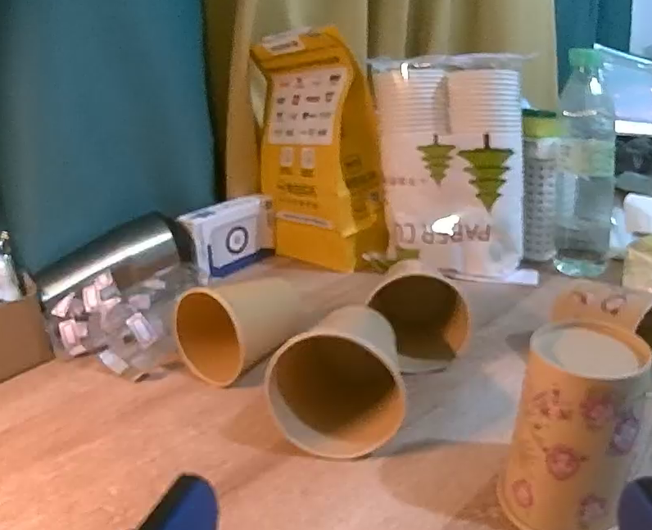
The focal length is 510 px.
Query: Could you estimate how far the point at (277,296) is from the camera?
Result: Roughly 36.2 cm from the viewpoint.
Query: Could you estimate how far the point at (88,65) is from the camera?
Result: Roughly 43.7 cm from the viewpoint.
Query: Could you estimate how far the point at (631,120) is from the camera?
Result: Roughly 138.9 cm from the viewpoint.
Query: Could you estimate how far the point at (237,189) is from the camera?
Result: Roughly 60.0 cm from the viewpoint.
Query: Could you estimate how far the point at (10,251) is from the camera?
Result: Roughly 43.7 cm from the viewpoint.
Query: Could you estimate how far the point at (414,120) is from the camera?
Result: Roughly 46.6 cm from the viewpoint.
